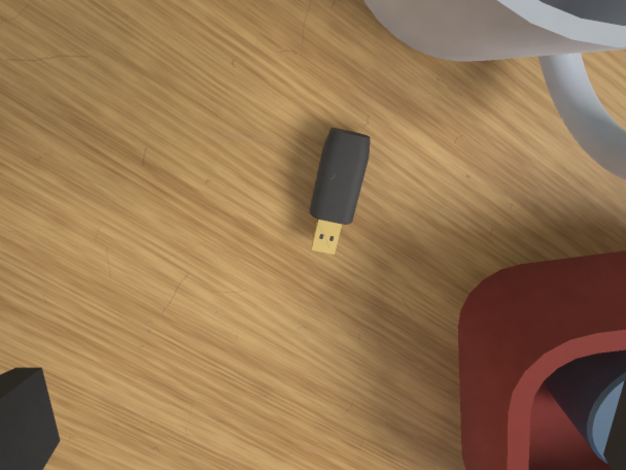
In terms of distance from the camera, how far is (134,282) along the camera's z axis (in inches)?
6.55

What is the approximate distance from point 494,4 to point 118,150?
0.124m

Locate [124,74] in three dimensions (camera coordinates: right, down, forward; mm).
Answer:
(-60, -51, 142)

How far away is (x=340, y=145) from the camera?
0.453 feet

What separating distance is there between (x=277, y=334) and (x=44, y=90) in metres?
0.116

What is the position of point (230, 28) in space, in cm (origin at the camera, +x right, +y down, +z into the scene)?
(-2.5, -6.3, 13.8)

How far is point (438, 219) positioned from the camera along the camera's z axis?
159mm

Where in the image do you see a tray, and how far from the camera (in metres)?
(525,347), 0.130 metres

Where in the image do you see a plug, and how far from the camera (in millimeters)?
(338, 186), 142 millimeters

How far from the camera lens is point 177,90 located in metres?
0.144

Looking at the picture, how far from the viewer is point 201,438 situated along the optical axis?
19.2 cm

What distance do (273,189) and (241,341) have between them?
0.207 ft

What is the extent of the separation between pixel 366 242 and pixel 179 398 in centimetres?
10.1

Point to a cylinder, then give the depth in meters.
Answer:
[595, 391], 0.145 meters

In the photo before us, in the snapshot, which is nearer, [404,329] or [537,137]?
[537,137]

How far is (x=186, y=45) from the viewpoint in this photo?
0.139 metres

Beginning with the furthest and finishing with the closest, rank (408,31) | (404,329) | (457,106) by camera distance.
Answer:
(404,329) → (457,106) → (408,31)

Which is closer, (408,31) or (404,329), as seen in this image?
(408,31)

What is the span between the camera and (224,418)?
18.8 centimetres

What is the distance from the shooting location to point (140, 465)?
7.73 inches
